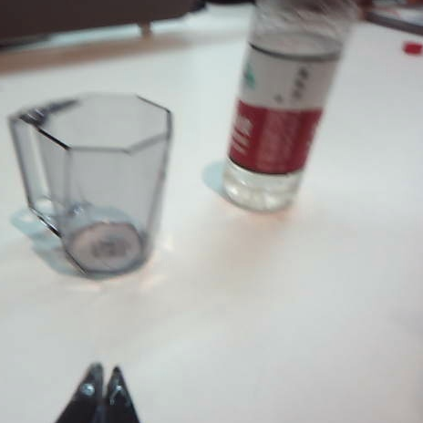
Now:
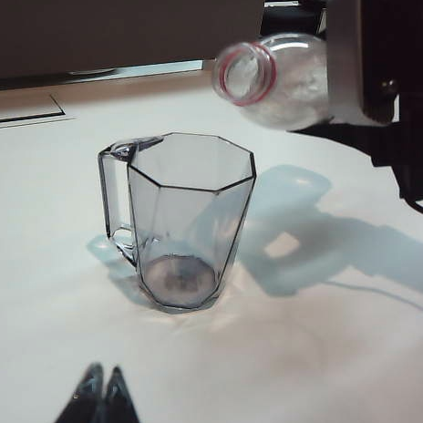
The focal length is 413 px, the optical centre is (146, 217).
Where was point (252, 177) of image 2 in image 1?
[167, 134]
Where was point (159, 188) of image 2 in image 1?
[69, 150]
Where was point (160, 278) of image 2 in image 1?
[86, 245]
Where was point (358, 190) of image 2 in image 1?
hidden
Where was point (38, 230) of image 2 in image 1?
out of view
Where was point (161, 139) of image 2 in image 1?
[74, 99]
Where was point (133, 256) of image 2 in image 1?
[56, 226]
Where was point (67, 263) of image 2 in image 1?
out of view
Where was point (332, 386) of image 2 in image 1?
[253, 334]
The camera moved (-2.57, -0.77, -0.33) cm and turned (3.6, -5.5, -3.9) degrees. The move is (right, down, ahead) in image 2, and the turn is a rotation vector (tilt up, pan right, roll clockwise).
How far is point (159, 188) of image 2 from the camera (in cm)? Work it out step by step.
Match in image 1: (69, 150)
Lens distortion: small
Corrected for the turn = (69, 150) rotated by (-3.6, 5.5, 3.9) degrees = (114, 173)
Disparity in x = 114 - 159 = -45 px
Pixels from centre = 114 - 146 = -32 px
Depth = (focal length · move right - pixels from centre · move ahead) / disparity = (413 · (-2.57) - (-32) · (-0.33)) / (-45) = (-1061.41 - 10.56) / (-45) = -1071.97 / (-45) = 23.8 cm
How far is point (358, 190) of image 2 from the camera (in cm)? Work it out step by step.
Match in image 1: hidden, so can't triangulate
Depth ≈ 43.3 cm
